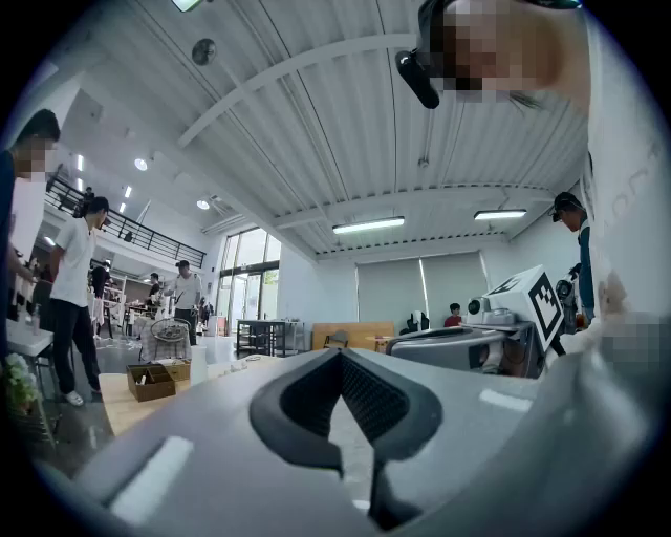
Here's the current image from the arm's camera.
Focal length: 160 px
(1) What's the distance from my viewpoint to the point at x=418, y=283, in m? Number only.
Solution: 3.727
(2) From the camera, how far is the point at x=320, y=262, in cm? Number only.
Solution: 448.3
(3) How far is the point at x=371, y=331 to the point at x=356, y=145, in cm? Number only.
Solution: 348.4
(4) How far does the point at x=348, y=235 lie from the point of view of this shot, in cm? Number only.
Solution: 346.8
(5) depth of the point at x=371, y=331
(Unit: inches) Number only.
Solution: 136.1
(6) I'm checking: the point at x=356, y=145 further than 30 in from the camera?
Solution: yes
